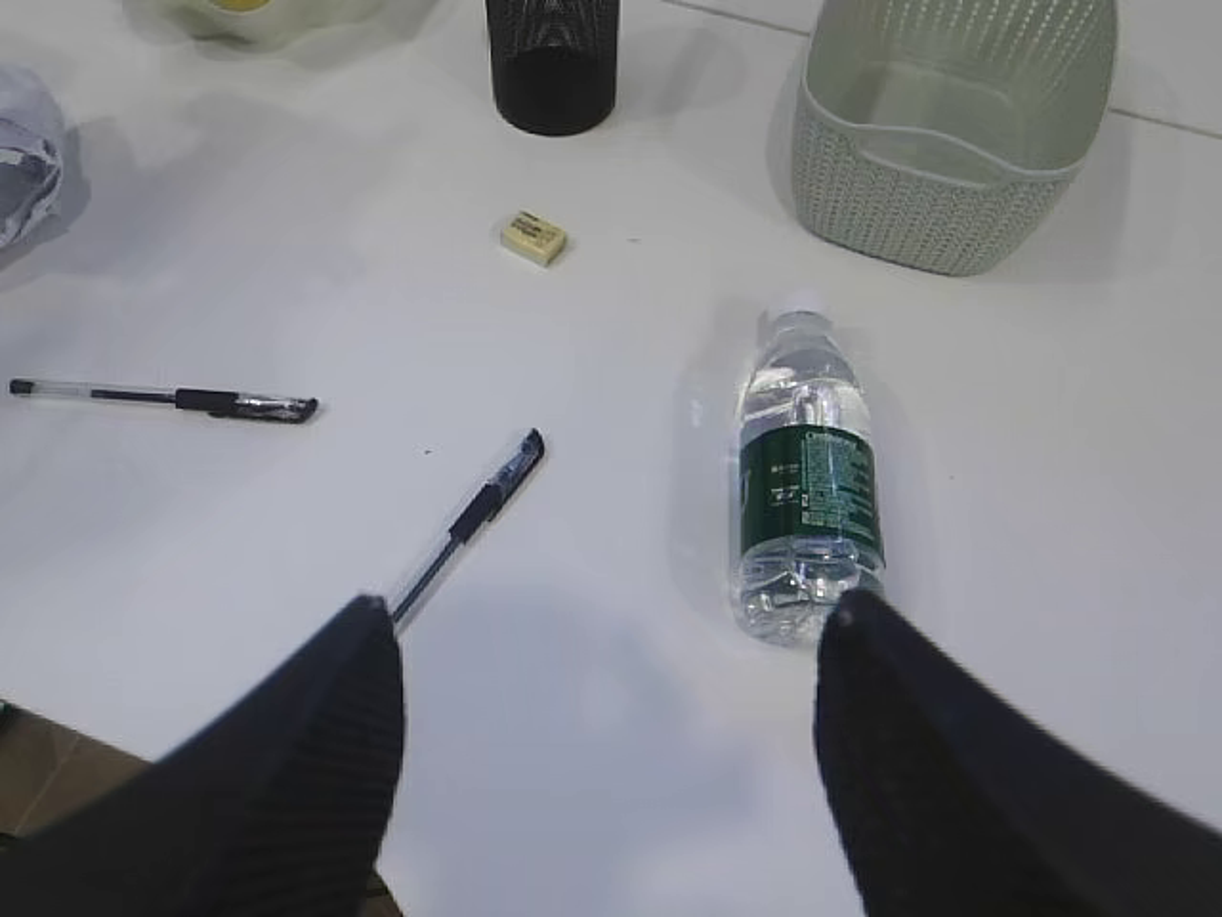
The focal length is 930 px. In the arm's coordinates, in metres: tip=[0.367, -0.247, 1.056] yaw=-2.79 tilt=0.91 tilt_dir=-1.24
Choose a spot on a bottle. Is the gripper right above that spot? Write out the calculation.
Bottle: pixel (808, 501)
Spot straight below the gripper: (578, 822)
Error right in the image ~ 0.095 m
Error up in the image ~ 0.115 m
Image right, in the arm's axes = (cos(yaw), sin(yaw)) = (cos(-2.79), sin(-2.79)) = (-0.939, -0.344)
Image up, in the arm's axes = (-sin(yaw), cos(yaw)) = (0.344, -0.939)
Move = error right * image right + error up * image up = 0.095 * (-0.939, -0.344) + 0.115 * (0.344, -0.939) = (-0.050, -0.141) m
Goal = tip + move = (0.367, -0.247) + (-0.050, -0.141) = (0.317, -0.388) m
Length of the move = sqrt((-0.050)**2 + (-0.141)**2) = 0.150 m
Lined up (within 0.02 m)? 0.150 >= 0.02, so no
